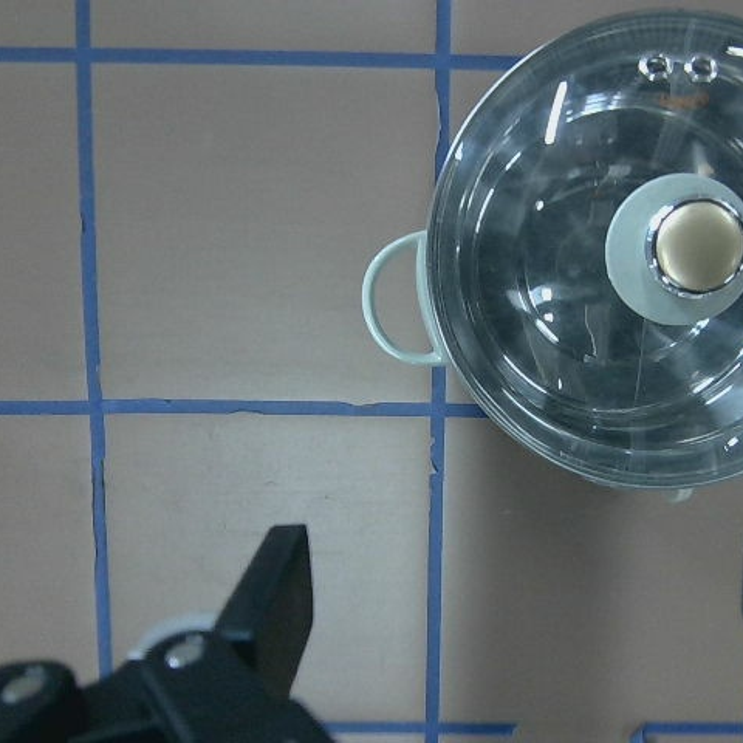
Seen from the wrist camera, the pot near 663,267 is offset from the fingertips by 6.4 cm right.
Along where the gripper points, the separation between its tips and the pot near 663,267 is 15.9 cm.
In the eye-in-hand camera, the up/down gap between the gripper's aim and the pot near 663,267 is 5.0 cm up.
